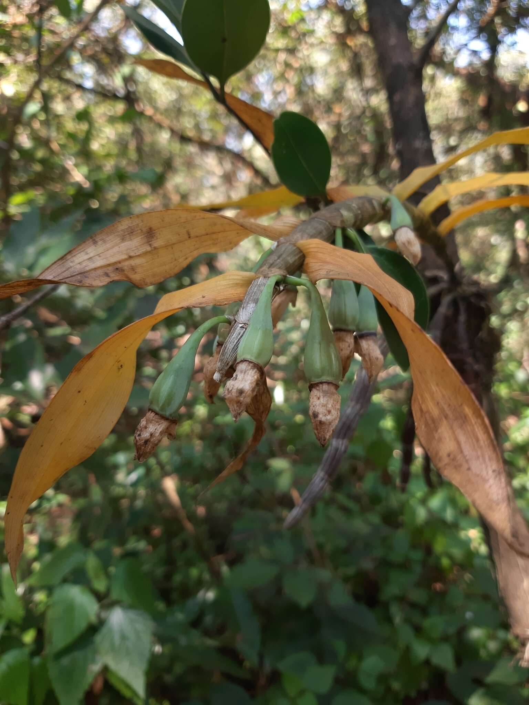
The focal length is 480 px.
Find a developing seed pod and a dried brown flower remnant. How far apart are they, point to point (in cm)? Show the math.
Developing seed pod: at (321, 370), depth ≈ 14.2 cm
Dried brown flower remnant: at (324, 409), depth ≈ 13.9 cm
Gap in the image plane ≈ 1.1 cm
Depth gap = 14.2 - 13.9 = 0.3 cm
Total distance = √(gap in the image plane² + depth gap²) = √(1.1² + 0.3²) = 1.1 cm
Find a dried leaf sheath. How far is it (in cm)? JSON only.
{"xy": [94, 402], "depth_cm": 14.9}
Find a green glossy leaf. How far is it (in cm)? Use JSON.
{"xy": [413, 285], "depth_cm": 20.4}
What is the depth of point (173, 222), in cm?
15.5
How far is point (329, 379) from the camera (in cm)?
14.1
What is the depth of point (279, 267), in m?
0.149
